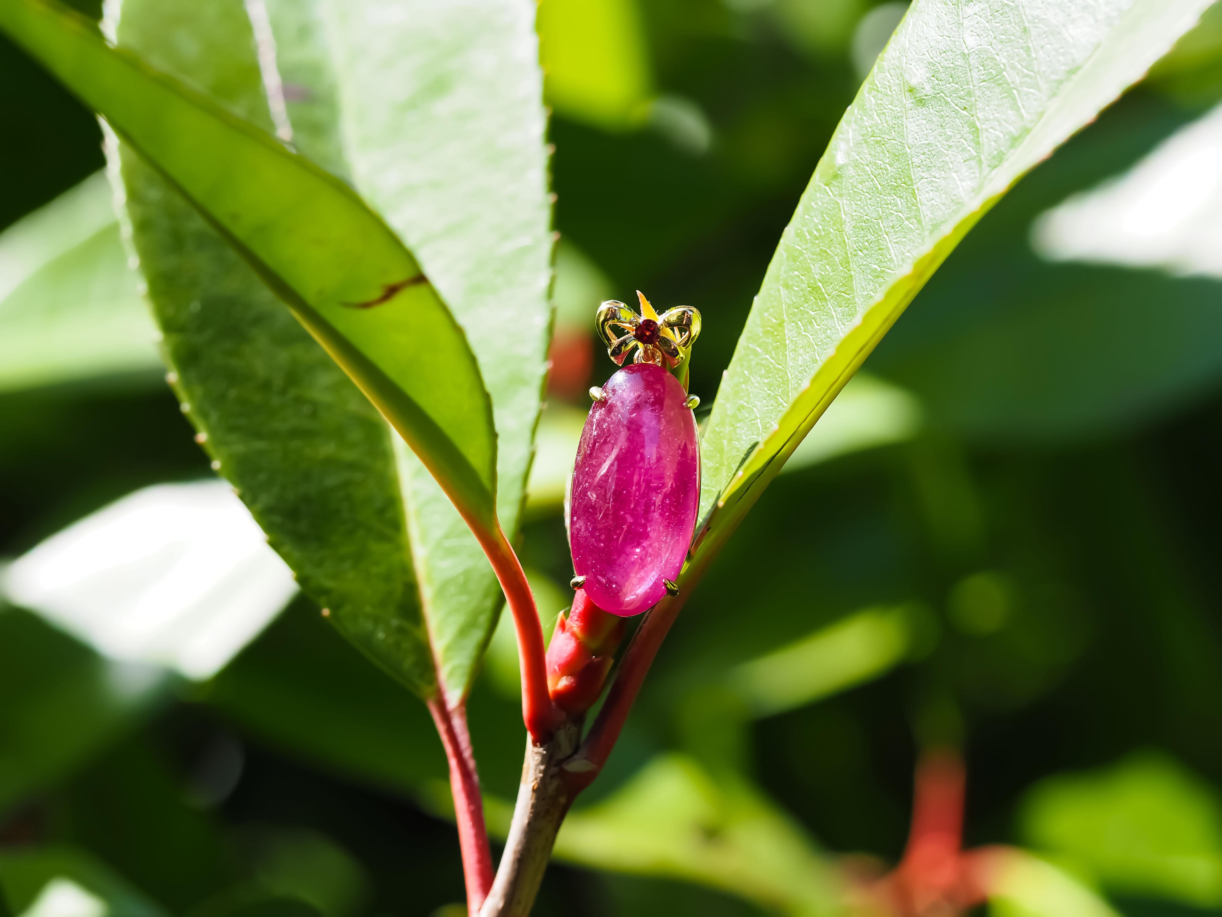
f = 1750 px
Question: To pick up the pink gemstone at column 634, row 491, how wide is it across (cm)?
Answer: I'd say 0.7 centimetres.

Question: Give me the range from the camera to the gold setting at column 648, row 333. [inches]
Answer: 4.0 inches from the camera.

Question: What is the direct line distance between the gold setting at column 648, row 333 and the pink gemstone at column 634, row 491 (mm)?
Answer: 10 millimetres or so.

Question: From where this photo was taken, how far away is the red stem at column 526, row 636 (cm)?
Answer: It's roughly 9.3 centimetres from the lens.

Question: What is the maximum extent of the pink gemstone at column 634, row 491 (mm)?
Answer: around 14 millimetres

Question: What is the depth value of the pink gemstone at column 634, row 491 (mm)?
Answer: Approximately 96 millimetres.

